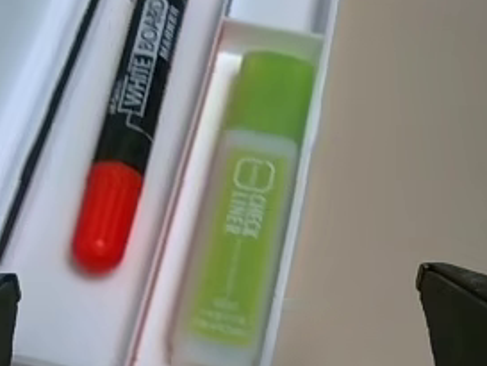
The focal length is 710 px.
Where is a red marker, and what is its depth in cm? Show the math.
Location: (113, 193)
Edges: (108, 107), (156, 119)
Size in pixels = √((156 − 108)² + (119 − 107)²) = 49 px
True size ≈ 1.6 cm
Depth = focal length × true size / size in pixels = 710 × 1.6 / 49 = 23.2 cm
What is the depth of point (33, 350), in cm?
20.1
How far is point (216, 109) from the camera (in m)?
0.242
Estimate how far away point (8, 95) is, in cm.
22.2
